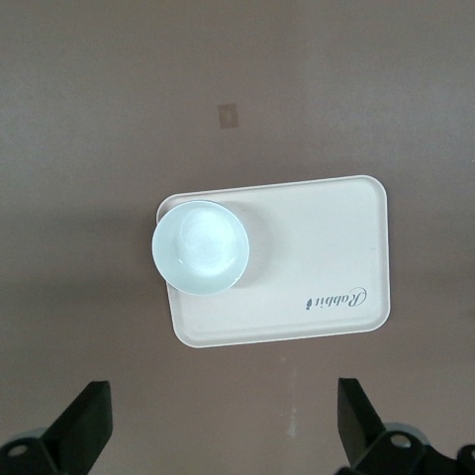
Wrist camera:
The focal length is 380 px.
0.18 m forward along the gripper axis — would that still leave it short of the small white bowl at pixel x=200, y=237?
Answer: Yep
From the wrist camera, does the small white bowl show up left or right of the gripper?
Answer: From the hand's current position, the small white bowl is to the left.
